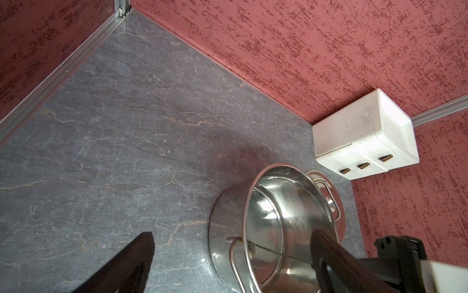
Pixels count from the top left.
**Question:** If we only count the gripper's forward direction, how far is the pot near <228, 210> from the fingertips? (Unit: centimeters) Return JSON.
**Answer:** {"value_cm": 18.7}

